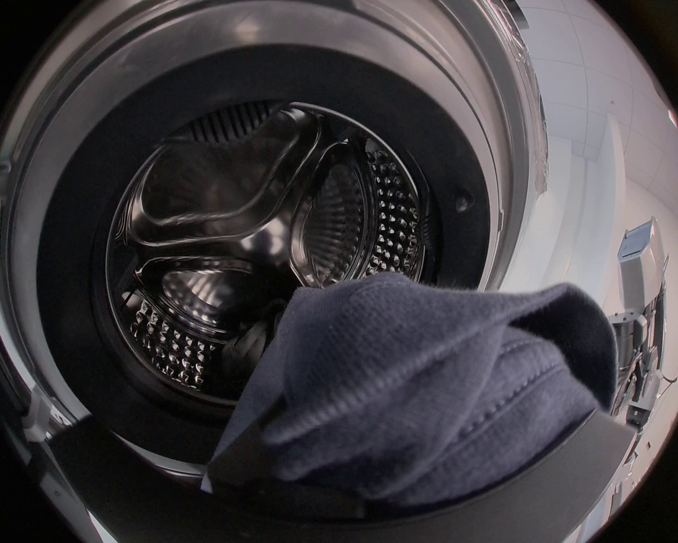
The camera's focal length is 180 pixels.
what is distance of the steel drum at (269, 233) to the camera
approx. 30.8 cm
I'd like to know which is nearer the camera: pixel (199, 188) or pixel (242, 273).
pixel (199, 188)
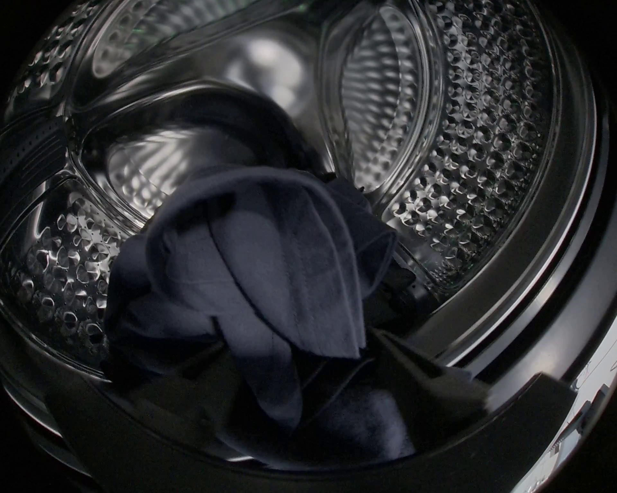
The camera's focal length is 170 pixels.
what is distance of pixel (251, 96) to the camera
approx. 11.2 cm
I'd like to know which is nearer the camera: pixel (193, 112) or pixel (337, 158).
pixel (193, 112)
